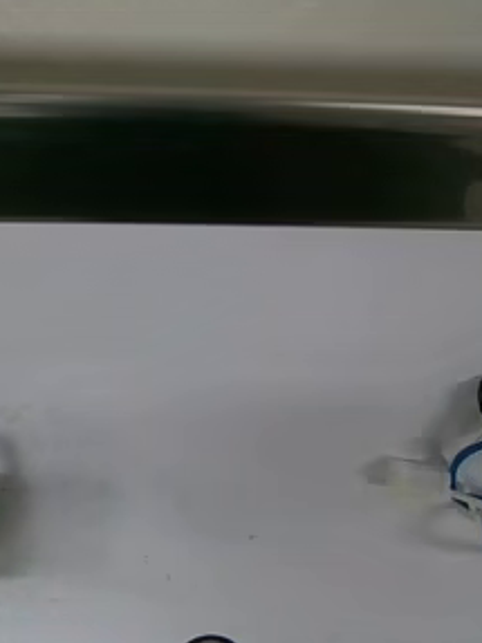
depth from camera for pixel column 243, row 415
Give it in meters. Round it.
0.13 meters.
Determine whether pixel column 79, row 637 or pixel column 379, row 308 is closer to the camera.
Pixel column 379, row 308.
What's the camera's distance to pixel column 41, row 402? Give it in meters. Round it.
0.12 meters.
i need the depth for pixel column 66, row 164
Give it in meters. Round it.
0.08 meters.
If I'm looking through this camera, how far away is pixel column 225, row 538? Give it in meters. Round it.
0.14 meters.
